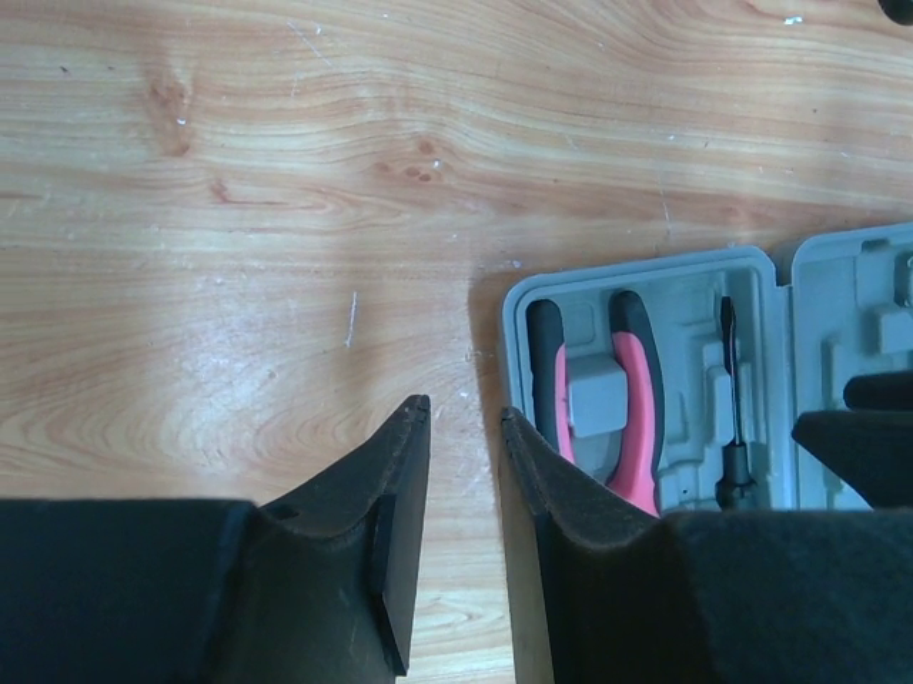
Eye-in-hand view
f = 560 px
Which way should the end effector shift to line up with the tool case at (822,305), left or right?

right

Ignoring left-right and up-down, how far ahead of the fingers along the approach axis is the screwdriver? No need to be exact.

roughly 3 centimeters

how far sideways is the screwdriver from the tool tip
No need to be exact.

12 centimeters to the right

